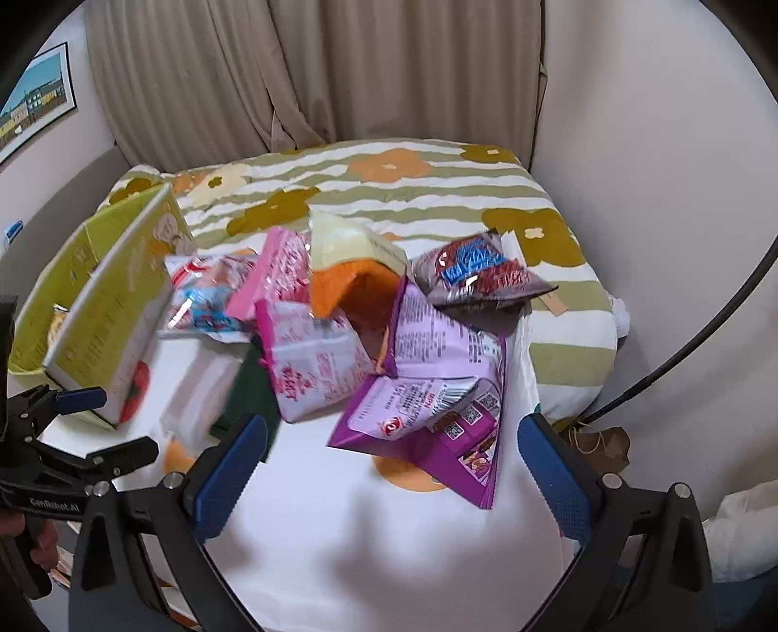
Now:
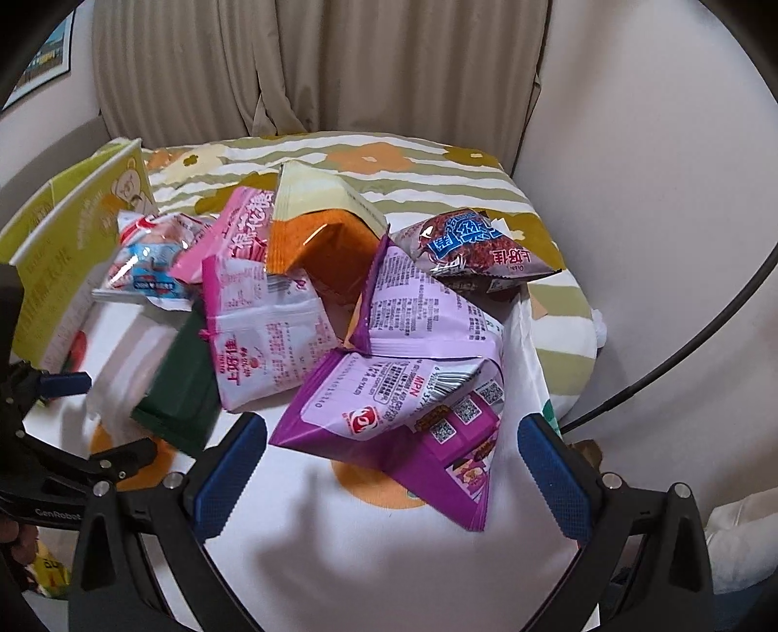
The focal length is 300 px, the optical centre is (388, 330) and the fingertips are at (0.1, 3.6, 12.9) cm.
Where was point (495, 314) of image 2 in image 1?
[501, 330]
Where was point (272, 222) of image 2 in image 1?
[310, 269]
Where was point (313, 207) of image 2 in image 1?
[343, 255]
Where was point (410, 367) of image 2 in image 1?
[425, 386]
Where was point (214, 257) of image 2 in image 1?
[265, 301]
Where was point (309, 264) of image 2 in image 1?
[345, 303]
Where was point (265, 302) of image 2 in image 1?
[312, 337]
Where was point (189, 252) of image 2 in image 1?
[239, 292]
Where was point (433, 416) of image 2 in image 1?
[446, 420]
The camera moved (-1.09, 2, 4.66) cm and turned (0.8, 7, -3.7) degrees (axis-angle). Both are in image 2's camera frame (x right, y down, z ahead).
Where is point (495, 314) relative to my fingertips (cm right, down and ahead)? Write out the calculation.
Match in image 1: (501, 330)
Lens distortion: too large to triangulate
Depth by eye ≈ 22.2 cm
Right of the camera ≈ 8.3 cm
Down from the camera ≈ -1.3 cm
From the fingertips = (right, down, depth) - fingertips = (8.3, -1.3, 22.2) - (0.1, 3.6, 12.9) = (8.2, -4.9, 9.3) cm
Is that point where the fingertips would close? no
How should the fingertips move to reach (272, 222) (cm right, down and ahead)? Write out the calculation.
Match in image 1: (310, 269)
Lens distortion: too large to triangulate
Depth by eye ≈ 16.3 cm
Right of the camera ≈ -7.0 cm
Down from the camera ≈ -6.5 cm
From the fingertips = (right, down, depth) - fingertips = (-7.0, -6.5, 16.3) - (0.1, 3.6, 12.9) = (-7.1, -10.1, 3.4) cm
Is that point where the fingertips would close? no
